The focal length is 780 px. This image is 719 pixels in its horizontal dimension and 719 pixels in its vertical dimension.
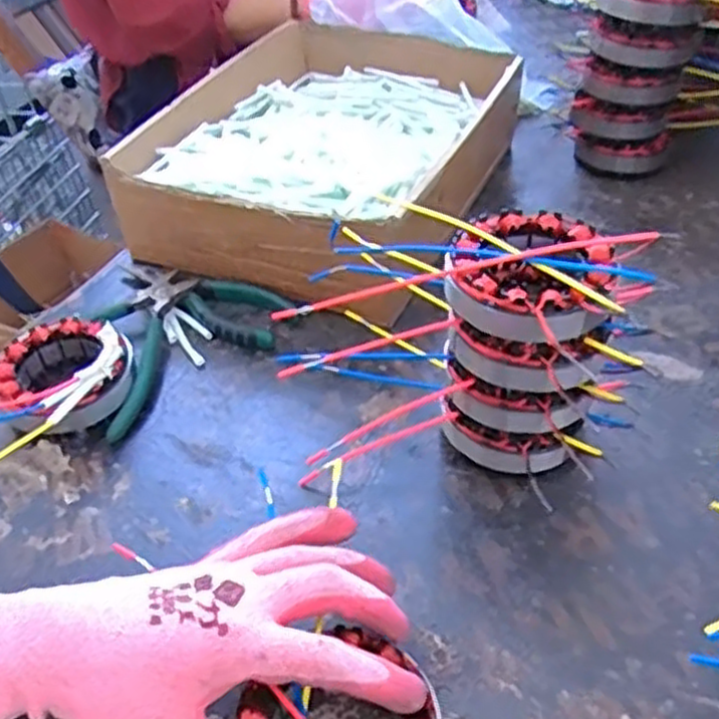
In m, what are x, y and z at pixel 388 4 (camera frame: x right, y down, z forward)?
(0.028, -0.341, 0.745)

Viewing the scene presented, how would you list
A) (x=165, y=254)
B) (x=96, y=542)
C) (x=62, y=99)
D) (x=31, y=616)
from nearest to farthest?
(x=31, y=616), (x=96, y=542), (x=165, y=254), (x=62, y=99)

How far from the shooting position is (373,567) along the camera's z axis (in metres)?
0.367

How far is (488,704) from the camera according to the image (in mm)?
362

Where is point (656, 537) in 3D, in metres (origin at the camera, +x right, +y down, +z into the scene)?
(0.162, 0.098, 0.426)

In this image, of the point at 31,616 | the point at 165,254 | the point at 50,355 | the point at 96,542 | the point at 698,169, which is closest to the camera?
the point at 31,616

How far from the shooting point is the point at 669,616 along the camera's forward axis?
0.390 m

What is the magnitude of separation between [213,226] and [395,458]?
223 mm

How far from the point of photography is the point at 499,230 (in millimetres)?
421

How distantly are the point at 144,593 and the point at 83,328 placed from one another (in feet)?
0.850

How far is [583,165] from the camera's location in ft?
2.343

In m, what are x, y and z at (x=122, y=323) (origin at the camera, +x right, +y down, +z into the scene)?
(-0.172, -0.026, 0.561)

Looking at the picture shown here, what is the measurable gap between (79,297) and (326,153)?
224 millimetres

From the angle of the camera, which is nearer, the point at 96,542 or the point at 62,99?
the point at 96,542

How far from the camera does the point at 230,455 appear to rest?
0.478 meters

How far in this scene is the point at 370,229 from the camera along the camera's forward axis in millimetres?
510

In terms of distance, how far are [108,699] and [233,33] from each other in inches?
31.57

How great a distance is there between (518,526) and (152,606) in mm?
210

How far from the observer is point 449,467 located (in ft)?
1.525

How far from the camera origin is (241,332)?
54.7 centimetres

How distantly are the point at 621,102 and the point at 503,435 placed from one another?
36.8 cm

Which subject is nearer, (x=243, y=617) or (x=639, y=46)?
(x=243, y=617)
